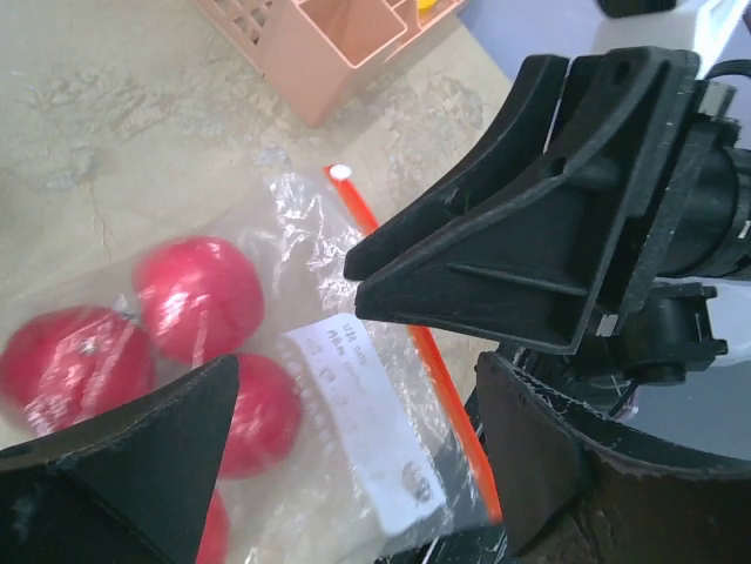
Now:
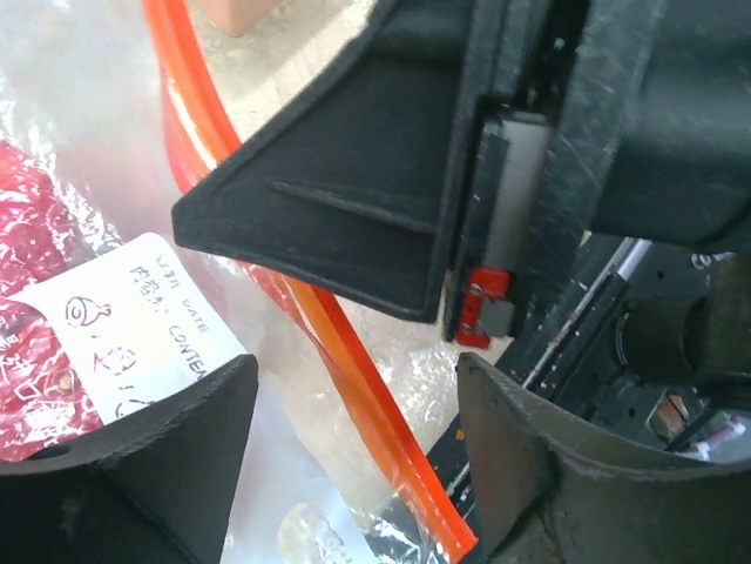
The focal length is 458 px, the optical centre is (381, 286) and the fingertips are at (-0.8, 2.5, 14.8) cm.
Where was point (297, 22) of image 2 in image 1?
[352, 122]
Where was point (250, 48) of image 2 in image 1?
[323, 137]
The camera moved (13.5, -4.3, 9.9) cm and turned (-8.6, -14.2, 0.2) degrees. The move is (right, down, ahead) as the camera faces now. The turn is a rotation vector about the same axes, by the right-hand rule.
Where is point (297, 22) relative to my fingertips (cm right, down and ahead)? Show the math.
In image 1: (352, 122)
Lens distortion: small
Corrected for the turn = (352, 122) rotated by (8.6, 14.2, -0.2) degrees = (468, 36)
Disparity in x = 468 − 297 = 171 px
Pixels from centre = 468 − 381 = 87 px
Depth = (focal length × move right − pixels from centre × move ahead) ÷ disparity = (458 × 13.5 − 87 × 9.9) ÷ 171 = (6183 − 861.3) ÷ 171 = 5321.7 ÷ 171 = 31.1 cm
Right of the camera ≈ -5.8 cm
Down from the camera ≈ -18.1 cm
From the fingertips = (right, down, depth) − fingertips = (-5.8, -18.1, 31.1) − (-0.8, 2.5, 14.8) = (-5.0, -20.6, 16.3) cm
Is that point where the fingertips would close? no
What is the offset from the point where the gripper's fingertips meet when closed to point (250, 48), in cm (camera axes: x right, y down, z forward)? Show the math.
In image 1: (323, 137)
Lens distortion: small
Corrected for the turn = (323, 137) rotated by (8.6, 14.2, -0.2) degrees = (437, 56)
Disparity in x = 437 − 250 = 187 px
Pixels from centre = 437 − 381 = 56 px
Depth = (focal length × move right − pixels from centre × move ahead) ÷ disparity = (458 × 13.5 − 56 × 9.9) ÷ 187 = (6183 − 554.4) ÷ 187 = 5628.6 ÷ 187 = 30.1 cm
Right of the camera ≈ -8.7 cm
Down from the camera ≈ -15.8 cm
From the fingertips = (right, down, depth) − fingertips = (-8.7, -15.8, 30.1) − (-0.8, 2.5, 14.8) = (-7.9, -18.3, 15.3) cm
Is that point where the fingertips would close? no
